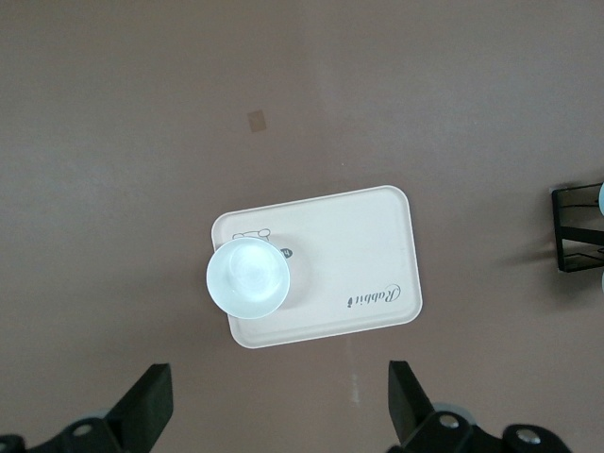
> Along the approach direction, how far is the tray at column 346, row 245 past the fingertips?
Approximately 409 millimeters.
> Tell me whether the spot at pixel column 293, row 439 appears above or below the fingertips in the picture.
Below.
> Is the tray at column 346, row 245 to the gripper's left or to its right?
Right.
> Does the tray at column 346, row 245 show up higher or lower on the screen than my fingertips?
Higher.
